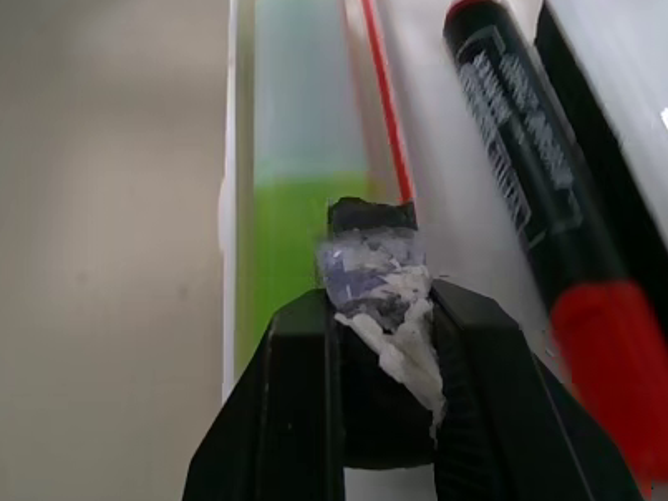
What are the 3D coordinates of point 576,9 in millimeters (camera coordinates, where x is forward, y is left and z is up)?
(170, -63, 63)

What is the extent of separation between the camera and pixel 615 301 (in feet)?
0.407

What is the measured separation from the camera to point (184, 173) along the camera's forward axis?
16.2 cm

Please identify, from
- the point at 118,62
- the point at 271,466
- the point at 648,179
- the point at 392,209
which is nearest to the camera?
the point at 271,466

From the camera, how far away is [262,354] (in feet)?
0.243

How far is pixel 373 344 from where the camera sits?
8.3 cm

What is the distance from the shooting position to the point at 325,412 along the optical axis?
2.62 inches

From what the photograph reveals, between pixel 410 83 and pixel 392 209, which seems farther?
pixel 410 83

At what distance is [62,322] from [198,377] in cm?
3.3

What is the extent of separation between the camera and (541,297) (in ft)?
0.447

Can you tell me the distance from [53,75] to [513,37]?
0.415ft

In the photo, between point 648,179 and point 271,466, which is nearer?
point 271,466

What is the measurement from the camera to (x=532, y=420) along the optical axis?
0.216 ft

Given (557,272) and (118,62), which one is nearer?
(557,272)

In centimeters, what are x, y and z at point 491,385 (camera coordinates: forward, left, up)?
(6.9, -1.7, -1.4)

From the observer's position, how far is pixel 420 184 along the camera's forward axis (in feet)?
0.522

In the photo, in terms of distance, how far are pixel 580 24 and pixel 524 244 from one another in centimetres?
6.6

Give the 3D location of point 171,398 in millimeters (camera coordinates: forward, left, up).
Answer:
(128, 32, -29)

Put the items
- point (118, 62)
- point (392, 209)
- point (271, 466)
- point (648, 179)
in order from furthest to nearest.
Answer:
point (118, 62) → point (648, 179) → point (392, 209) → point (271, 466)

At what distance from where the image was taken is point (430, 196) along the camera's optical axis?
0.157 m

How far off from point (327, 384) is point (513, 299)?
3.28 inches

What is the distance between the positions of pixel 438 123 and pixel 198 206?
0.065 metres

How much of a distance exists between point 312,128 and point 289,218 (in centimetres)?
2.6
